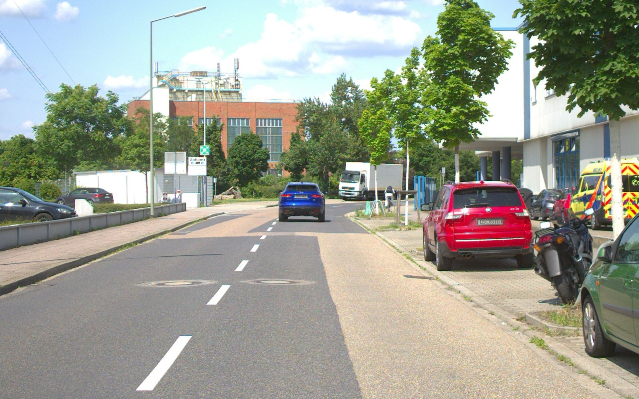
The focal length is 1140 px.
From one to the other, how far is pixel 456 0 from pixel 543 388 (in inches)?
721

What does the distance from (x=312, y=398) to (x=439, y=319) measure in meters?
5.79

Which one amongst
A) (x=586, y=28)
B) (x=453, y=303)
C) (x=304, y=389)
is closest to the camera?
(x=304, y=389)

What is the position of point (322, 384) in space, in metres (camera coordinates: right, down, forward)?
(0.04, 1.46, 8.85)

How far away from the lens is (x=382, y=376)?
9383mm

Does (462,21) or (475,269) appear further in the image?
(462,21)

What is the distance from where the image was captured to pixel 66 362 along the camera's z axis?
10.1m

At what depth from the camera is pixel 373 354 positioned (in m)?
10.6

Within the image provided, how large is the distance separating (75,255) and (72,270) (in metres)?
3.62

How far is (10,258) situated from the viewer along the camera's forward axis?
77.5 feet

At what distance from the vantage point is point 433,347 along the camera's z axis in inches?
440

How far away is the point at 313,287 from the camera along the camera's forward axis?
58.6ft

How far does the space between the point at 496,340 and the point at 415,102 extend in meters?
27.9

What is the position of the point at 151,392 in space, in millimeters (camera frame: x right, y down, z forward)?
(-1229, 1450, 8431)

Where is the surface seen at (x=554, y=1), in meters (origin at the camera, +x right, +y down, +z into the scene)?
(2.57, -2.09, 12.36)

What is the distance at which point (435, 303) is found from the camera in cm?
1593

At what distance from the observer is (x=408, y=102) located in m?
39.6

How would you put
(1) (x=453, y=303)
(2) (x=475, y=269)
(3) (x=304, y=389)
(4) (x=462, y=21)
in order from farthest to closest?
(4) (x=462, y=21) > (2) (x=475, y=269) > (1) (x=453, y=303) > (3) (x=304, y=389)

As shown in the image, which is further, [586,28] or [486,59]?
[486,59]

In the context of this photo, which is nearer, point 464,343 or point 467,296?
point 464,343

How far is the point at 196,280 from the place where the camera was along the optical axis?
1910 cm

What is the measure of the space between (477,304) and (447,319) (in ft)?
7.67

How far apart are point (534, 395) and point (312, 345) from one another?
3039mm
